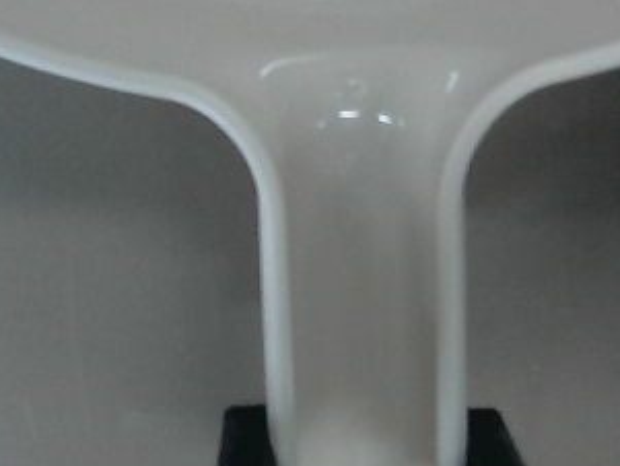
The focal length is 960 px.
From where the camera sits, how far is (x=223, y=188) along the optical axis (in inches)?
8.58

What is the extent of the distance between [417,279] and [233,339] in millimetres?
86

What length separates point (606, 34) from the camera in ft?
0.468

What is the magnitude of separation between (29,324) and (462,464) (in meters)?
0.125

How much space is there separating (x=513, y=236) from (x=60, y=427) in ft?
0.399

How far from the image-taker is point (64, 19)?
0.163 m

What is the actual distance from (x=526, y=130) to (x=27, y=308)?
0.406 ft

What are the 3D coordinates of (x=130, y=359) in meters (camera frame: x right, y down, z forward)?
(-0.044, 0.031, 0.234)

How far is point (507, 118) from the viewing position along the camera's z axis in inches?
8.26

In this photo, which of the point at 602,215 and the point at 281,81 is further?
the point at 602,215

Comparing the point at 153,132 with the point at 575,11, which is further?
the point at 153,132

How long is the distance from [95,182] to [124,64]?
0.248ft

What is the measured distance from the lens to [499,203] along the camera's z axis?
21.6 centimetres

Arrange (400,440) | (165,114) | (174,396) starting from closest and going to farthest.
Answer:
1. (400,440)
2. (165,114)
3. (174,396)

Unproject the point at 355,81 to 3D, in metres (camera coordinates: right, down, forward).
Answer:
(0.007, -0.025, 0.157)

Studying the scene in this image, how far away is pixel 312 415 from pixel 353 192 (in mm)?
38

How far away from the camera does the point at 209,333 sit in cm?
23.1

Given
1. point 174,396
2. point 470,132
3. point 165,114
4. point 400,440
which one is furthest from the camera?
point 174,396

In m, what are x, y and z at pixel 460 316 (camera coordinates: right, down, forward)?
(0.023, 0.013, 0.149)

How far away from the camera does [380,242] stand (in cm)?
16.0

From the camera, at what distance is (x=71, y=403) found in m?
0.240

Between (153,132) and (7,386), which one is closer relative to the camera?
(153,132)

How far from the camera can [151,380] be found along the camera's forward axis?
0.775 feet
